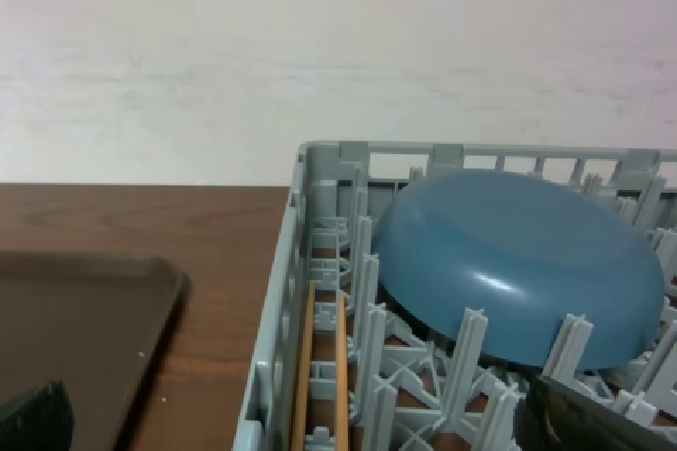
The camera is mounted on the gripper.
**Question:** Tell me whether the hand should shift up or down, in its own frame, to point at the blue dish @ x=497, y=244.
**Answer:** Down

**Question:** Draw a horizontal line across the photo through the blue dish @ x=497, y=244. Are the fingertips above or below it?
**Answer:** Below

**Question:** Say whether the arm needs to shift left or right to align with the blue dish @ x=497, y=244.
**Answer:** Right

